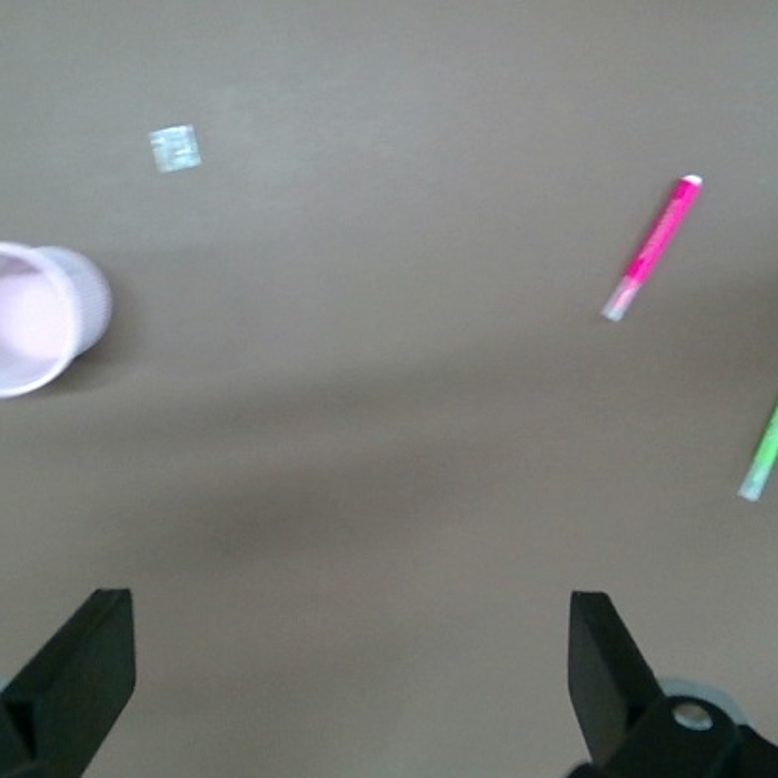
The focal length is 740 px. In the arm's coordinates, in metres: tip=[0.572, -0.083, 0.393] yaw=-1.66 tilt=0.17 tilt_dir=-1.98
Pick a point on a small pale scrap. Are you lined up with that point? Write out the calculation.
Small pale scrap: pixel (176, 149)
Spot straight below the gripper: (301, 341)
Offset right in the image: about -0.082 m
Offset up in the image: about 0.138 m
Image right, in the arm's axes = (cos(yaw), sin(yaw)) = (cos(-1.66), sin(-1.66)) = (-0.089, -0.996)
Image up, in the arm's axes = (-sin(yaw), cos(yaw)) = (0.996, -0.089)
Move = offset right * image right + offset up * image up = -0.082 * (-0.089, -0.996) + 0.138 * (0.996, -0.089) = (0.145, 0.069) m
Target = tip + move = (0.572, -0.083) + (0.145, 0.069) = (0.717, -0.014) m
Length of the move = sqrt(0.145^2 + 0.069^2) = 0.161 m
Lined up (within 0.02 m)? 0.161 >= 0.02, so no
